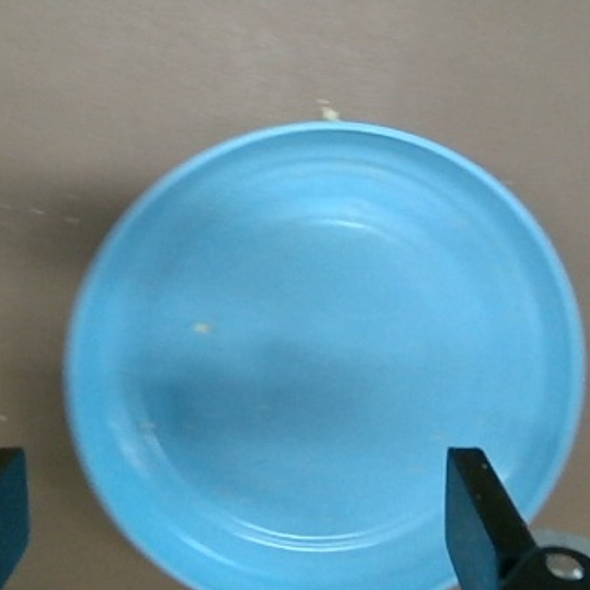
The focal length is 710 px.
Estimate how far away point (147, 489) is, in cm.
28.5
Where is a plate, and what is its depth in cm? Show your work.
Pixel: (324, 361)
Edges: (127, 535), (517, 203)
Apparent size = sqrt((517 - 127)^2 + (535 - 203)^2) = 512 px
Real size ≈ 19.8 cm
Depth = focal length * real size / apparent size = 710 * 19.8 / 512 = 27.5 cm
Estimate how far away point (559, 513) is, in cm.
31.5
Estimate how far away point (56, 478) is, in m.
0.298
